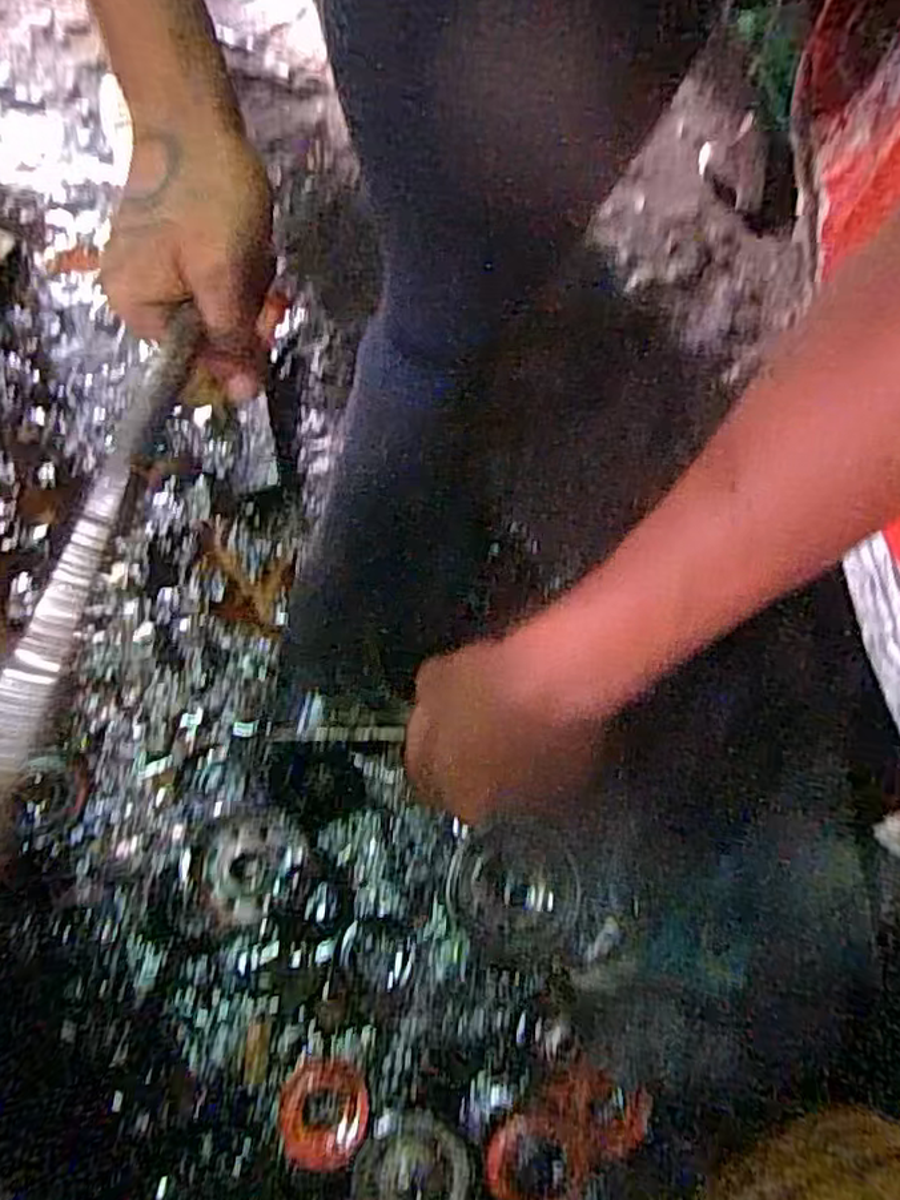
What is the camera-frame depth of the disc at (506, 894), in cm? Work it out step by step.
Edge pixels: (448, 896), (581, 897)
Physical size across the view ≈ 7.5 cm
Apparent size = √((581 − 448)² + (897 − 896)²) = 133 px
Focal length ≈ 810 px
Depth = focal length × physical size / apparent size = 810 × 7.5 / 133 = 45.7 cm
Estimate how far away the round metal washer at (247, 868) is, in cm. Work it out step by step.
Edge pixels: (248, 808), (248, 927)
Physical size across the view ≈ 6.8 cm
Apparent size = 927 − 808 = 119 px
Depth = focal length × physical size / apparent size = 810 × 6.8 / 119 = 46.3 cm
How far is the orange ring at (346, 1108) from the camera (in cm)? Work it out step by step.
Edge pixels: (323, 1056), (323, 1173)
Physical size across the view ≈ 6.2 cm
Apparent size = 1173 − 1056 = 117 px
Depth = focal length × physical size / apparent size = 810 × 6.2 / 117 = 42.9 cm
